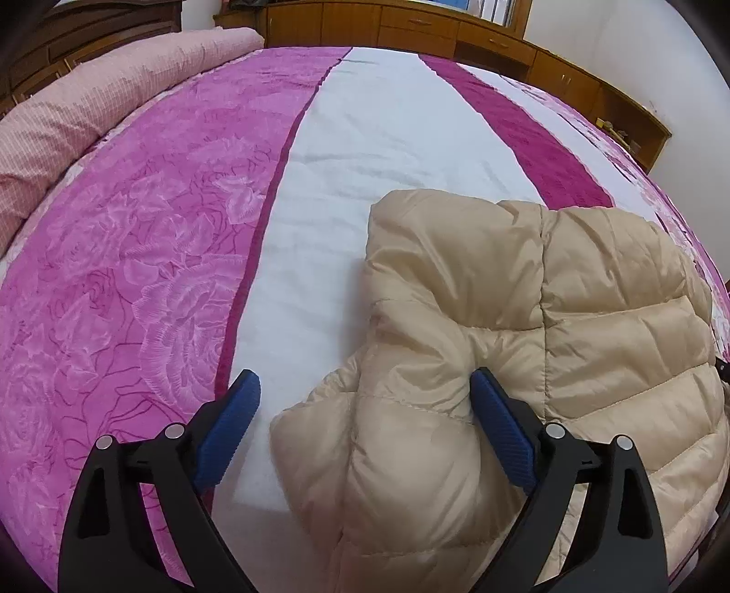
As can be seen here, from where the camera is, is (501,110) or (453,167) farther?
(501,110)

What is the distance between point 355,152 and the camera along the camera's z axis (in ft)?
0.854

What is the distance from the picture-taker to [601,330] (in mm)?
102

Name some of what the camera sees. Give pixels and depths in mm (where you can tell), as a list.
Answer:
- rolled pink quilt [114,86]
- puffy tan coat [524,328]: 122 mm
- bed [346,150]: 262 mm

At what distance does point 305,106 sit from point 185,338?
35.8 cm

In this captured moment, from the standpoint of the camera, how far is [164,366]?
0.132 meters

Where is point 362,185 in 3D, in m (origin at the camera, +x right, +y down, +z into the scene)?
(0.000, -0.098, 0.231)

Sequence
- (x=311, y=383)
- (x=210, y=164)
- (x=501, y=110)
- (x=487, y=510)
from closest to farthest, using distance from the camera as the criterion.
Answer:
1. (x=487, y=510)
2. (x=311, y=383)
3. (x=210, y=164)
4. (x=501, y=110)

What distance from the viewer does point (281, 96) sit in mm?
361

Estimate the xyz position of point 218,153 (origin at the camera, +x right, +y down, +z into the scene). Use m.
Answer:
(-0.162, -0.163, 0.255)

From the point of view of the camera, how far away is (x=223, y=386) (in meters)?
0.131

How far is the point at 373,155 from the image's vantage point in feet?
0.849

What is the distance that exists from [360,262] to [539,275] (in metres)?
0.111

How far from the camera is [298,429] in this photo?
0.099 m

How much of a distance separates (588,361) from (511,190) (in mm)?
219

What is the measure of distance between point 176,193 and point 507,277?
0.281 meters

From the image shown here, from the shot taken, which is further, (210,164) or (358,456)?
(210,164)

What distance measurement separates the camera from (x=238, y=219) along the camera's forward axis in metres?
0.200
